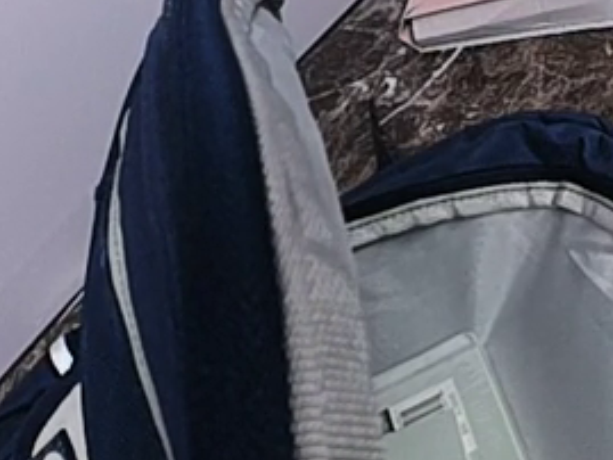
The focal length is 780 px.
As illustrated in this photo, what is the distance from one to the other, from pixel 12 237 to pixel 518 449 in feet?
1.330

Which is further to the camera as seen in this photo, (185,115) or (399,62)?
(399,62)

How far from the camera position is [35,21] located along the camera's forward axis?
505mm

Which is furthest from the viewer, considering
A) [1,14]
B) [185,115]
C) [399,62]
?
[399,62]

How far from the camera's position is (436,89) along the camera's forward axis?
1.733ft

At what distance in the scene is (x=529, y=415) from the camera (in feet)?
0.873

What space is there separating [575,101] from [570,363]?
0.807 ft

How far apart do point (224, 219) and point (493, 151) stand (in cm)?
23.1

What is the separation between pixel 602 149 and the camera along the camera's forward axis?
0.899ft

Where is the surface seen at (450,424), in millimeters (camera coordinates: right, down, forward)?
(53, 72, 279)

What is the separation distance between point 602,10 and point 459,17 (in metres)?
0.099

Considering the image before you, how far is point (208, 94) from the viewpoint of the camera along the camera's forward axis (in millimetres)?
102

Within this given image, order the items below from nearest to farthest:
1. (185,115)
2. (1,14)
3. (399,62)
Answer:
(185,115) → (1,14) → (399,62)

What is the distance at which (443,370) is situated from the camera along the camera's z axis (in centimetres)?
29.6

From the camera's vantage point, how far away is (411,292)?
313mm

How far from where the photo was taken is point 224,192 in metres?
0.092

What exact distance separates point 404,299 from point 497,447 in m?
0.075

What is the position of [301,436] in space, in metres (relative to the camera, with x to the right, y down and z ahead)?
(0.000, 0.021, 0.077)

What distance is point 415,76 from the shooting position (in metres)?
0.548

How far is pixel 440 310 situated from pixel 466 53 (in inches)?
11.22

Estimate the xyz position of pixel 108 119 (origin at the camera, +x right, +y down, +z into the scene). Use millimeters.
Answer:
(-147, -82, 564)

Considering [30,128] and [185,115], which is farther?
[30,128]
